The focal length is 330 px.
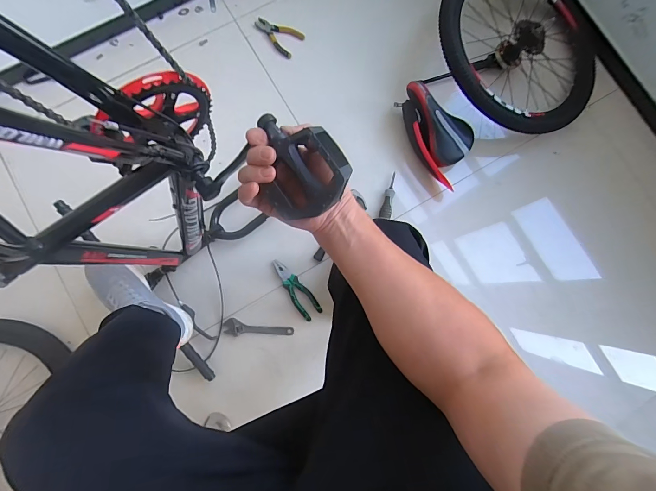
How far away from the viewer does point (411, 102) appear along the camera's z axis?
0.893 metres

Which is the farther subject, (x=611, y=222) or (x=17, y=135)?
(x=611, y=222)

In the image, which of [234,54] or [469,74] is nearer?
[469,74]

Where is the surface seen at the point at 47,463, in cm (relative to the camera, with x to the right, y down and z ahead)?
(-29.8, 23.2, 35.0)

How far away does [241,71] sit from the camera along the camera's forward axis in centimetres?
99.2

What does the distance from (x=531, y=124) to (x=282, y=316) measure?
0.851 meters

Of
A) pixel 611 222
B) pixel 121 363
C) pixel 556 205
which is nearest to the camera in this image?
pixel 121 363

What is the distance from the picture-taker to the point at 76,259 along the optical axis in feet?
1.629

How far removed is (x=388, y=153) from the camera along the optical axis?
0.951m

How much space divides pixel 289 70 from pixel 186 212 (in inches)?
24.16

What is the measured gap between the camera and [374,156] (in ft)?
3.170

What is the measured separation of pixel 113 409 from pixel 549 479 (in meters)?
0.453

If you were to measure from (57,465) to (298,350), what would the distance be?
580 mm

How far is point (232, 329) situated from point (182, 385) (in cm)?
17.9

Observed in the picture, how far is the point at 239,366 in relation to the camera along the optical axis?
0.882m

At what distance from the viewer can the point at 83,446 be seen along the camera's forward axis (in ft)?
1.217

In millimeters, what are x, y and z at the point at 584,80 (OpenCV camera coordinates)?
(703, -452, 902)

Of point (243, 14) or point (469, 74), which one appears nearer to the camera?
point (469, 74)

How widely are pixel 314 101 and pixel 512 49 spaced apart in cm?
56.7

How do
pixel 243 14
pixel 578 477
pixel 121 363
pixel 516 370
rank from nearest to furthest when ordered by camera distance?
pixel 578 477 < pixel 516 370 < pixel 121 363 < pixel 243 14

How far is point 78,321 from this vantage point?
89.2 centimetres

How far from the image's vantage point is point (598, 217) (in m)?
1.310

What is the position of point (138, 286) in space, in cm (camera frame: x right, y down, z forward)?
(-42.6, 9.1, 74.1)
